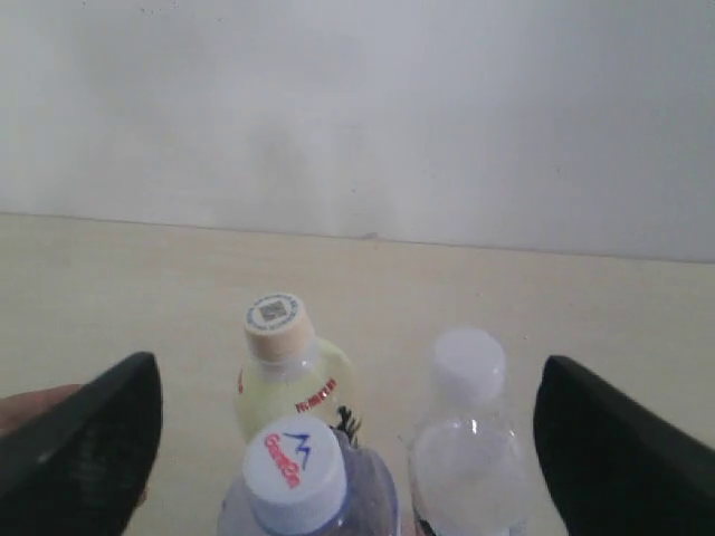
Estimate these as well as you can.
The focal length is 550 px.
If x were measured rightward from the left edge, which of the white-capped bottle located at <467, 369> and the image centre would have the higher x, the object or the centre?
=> The object.
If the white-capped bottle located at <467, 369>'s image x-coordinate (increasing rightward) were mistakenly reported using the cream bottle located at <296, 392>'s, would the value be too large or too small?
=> Too small.
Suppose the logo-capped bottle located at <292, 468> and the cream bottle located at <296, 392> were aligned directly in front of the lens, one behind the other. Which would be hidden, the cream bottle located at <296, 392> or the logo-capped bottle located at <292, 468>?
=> The cream bottle.
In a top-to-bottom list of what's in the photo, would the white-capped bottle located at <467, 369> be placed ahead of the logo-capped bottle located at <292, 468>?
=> Yes.
